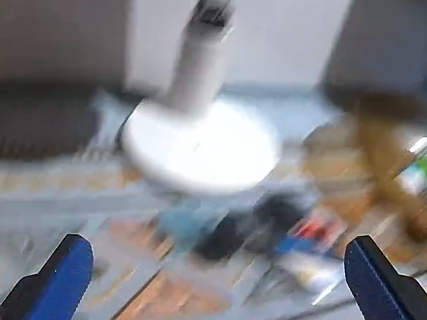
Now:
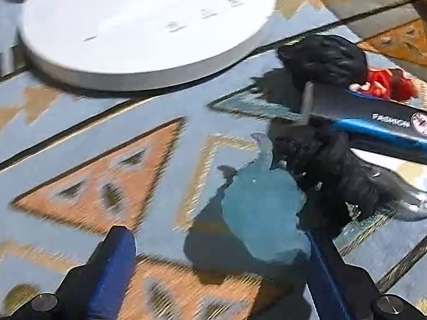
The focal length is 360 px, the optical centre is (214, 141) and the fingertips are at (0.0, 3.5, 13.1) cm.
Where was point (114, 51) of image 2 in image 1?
[177, 163]
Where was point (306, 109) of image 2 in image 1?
[266, 225]
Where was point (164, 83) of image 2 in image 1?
[199, 191]
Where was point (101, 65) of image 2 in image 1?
[169, 168]
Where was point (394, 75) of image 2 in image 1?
[325, 224]
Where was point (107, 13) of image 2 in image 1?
[178, 139]
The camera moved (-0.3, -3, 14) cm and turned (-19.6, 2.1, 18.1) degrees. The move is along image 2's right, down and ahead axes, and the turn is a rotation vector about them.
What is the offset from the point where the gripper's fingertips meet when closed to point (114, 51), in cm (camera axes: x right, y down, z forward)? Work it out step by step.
Same point in image 1: (177, 163)
Lens distortion: too large to triangulate
Depth by eye: about 16.4 cm
Right of the camera: about -4.8 cm
Down from the camera: about -4.3 cm
Offset = (right, down, depth) - fingertips = (-4.8, -4.3, 16.4) - (0.0, 3.5, 13.1) = (-4.8, -7.8, 3.3) cm
Would closing now pinch that exact spot? no
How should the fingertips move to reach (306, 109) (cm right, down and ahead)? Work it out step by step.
Same point in image 1: (266, 225)
Lens distortion: small
Corrected for the turn = (266, 225) rotated by (19.6, -2.1, -18.1) degrees = (256, 84)
Disparity in x = 256 - 306 = -50 px
Pixels from centre = 256 - 214 = 42 px
Depth = (focal length * move right - pixels from centre * move ahead) / disparity = (360 * (-0.3) - 42 * 14) / (-50) = (-108 - 588) / (-50) = -696 / (-50) = 13.9 cm
Right of the camera = (x - centre x) * depth / focal length = (306 - 214) * 13.9 / 360 = 3.6 cm
Down from the camera = (y - centre y) * depth / focal length = (109 - 141) * 13.9 / 360 = -1.2 cm
Offset = (right, down, depth) - fingertips = (3.6, -1.2, 13.9) - (0.0, 3.5, 13.1) = (3.6, -4.7, 0.8) cm
Would closing now pinch that exact spot? no
